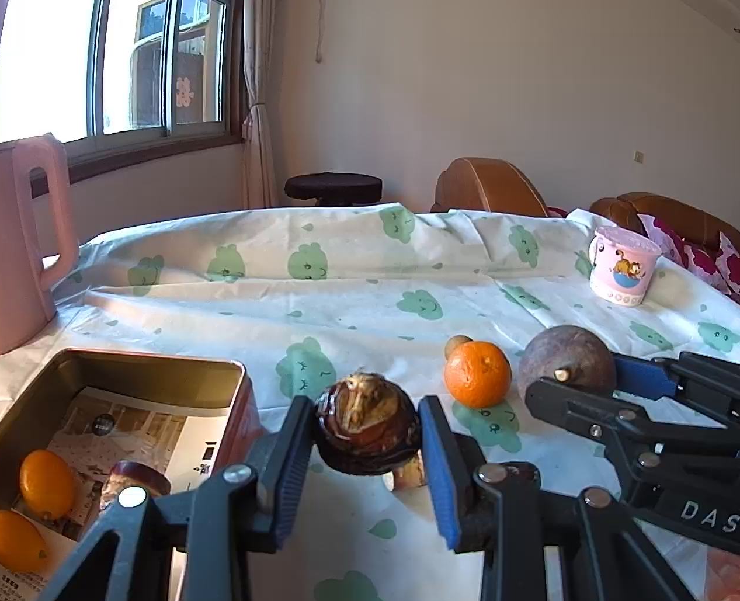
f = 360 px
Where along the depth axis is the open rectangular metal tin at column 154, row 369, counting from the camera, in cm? 18.8
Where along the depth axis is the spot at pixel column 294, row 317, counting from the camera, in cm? 31.7
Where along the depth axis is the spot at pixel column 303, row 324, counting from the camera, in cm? 30.4
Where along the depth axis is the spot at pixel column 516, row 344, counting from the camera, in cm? 29.6
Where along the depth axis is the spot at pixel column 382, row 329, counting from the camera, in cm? 31.1
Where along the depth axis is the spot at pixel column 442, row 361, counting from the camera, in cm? 27.3
